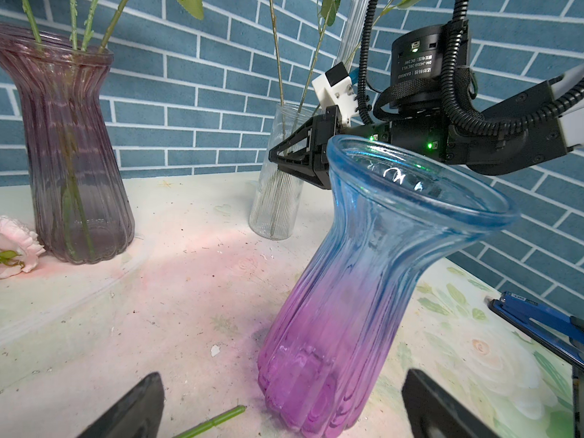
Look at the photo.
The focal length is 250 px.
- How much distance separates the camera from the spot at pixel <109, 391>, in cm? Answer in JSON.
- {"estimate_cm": 20.0}
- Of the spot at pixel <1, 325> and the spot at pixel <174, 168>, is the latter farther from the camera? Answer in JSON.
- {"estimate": true}
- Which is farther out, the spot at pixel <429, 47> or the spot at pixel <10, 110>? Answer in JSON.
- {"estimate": "spot at pixel <10, 110>"}
